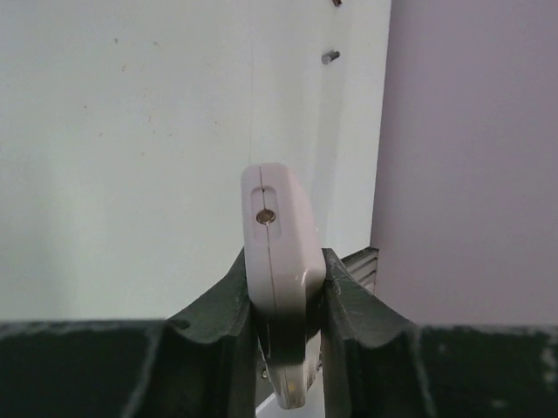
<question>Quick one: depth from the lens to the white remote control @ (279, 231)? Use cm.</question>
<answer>It's 10.2 cm away.</answer>
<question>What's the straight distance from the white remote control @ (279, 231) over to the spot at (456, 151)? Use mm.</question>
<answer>720 mm</answer>
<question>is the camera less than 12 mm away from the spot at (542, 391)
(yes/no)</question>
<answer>No</answer>
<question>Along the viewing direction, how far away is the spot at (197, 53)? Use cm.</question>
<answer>Roughly 32.7 cm from the viewpoint.</answer>
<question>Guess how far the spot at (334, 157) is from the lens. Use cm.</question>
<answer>I'd say 58.5 cm.</answer>
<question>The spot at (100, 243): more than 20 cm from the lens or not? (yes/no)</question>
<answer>Yes</answer>
